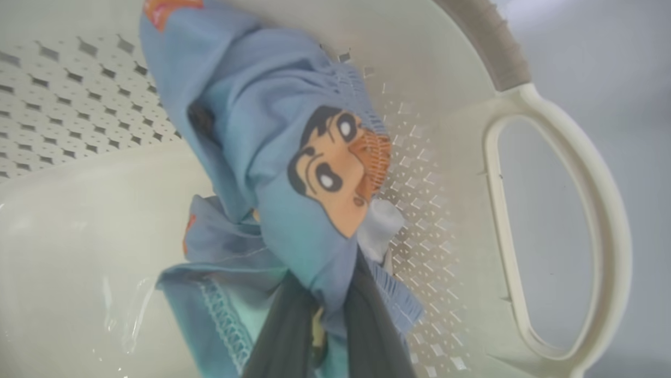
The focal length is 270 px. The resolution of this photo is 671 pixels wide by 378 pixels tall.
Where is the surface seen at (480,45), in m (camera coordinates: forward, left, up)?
(0.104, -0.057, 0.056)

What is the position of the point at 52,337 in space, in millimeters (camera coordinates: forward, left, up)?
(165, 193, -100)

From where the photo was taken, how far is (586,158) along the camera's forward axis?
0.09 metres

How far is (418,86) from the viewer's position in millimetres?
129

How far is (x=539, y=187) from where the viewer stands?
0.956ft

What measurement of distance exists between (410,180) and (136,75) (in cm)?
15.4

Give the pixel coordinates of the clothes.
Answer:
(271, 158)

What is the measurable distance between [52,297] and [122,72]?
17.3 cm

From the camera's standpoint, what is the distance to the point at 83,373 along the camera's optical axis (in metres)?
0.17

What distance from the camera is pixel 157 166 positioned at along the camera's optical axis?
0.645ft

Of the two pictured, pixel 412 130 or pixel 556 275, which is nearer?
pixel 412 130

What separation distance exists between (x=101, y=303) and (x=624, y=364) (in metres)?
0.58

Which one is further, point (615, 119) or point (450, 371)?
point (615, 119)

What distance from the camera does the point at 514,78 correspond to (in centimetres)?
10.1

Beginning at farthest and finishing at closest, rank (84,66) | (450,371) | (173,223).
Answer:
(173,223)
(450,371)
(84,66)

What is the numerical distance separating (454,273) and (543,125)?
0.09 metres

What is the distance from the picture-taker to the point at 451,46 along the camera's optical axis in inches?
4.30

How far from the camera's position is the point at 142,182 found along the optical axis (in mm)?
198
